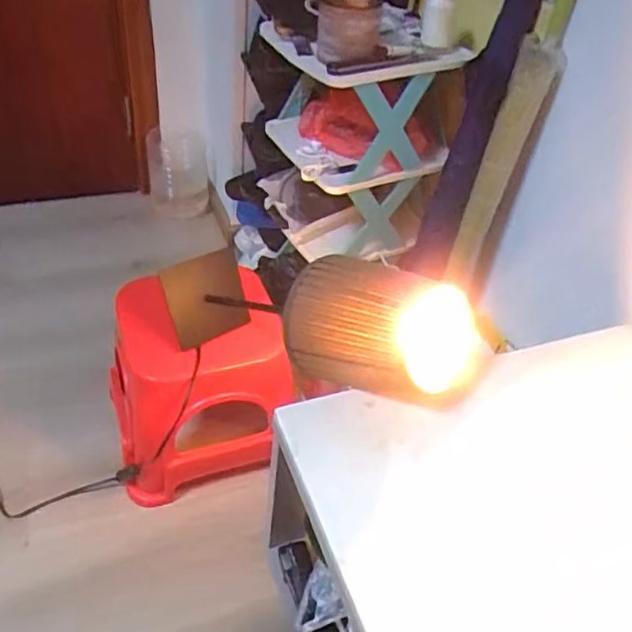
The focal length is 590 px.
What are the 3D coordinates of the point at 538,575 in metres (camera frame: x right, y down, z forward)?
(0.215, 0.250, 0.569)

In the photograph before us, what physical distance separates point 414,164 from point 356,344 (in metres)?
0.444

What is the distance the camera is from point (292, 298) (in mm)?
613

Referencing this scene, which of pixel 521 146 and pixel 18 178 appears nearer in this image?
pixel 521 146

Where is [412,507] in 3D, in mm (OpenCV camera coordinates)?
(94, 188, 577)

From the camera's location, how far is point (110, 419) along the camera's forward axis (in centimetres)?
105.5

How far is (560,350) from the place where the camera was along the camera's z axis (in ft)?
2.293

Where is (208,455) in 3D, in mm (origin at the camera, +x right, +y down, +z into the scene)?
(-168, 219, 926)

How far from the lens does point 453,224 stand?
982mm

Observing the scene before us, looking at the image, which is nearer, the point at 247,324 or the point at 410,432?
the point at 410,432

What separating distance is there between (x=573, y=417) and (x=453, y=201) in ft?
1.399

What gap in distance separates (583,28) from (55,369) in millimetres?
1031

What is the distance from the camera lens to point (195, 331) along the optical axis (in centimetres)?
93.3

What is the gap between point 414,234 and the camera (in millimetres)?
977

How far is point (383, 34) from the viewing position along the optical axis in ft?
2.509

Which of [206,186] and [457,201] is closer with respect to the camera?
[457,201]

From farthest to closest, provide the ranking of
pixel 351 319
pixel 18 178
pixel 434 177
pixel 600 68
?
1. pixel 18 178
2. pixel 434 177
3. pixel 600 68
4. pixel 351 319

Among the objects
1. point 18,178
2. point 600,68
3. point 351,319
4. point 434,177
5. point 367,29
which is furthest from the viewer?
point 18,178

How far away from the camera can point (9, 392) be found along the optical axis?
3.565 ft

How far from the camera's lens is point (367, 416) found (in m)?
0.610

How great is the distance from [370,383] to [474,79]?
19.34 inches

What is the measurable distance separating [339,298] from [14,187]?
104.9cm

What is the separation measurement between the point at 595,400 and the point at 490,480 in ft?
0.579
